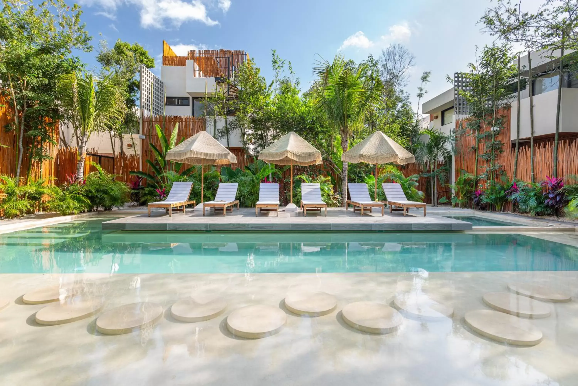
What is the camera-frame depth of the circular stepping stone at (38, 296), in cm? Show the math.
Opposite edges: (22, 299), (59, 293)
Actual size across the view ≈ 39.2 cm
Apparent size = √((59 - 22)² + (299 - 293)²) = 37 px
Focal length ≈ 300 px
Distance from the camera = focal length · actual size / apparent size = 300 · 39.2 / 37 = 317.8 cm
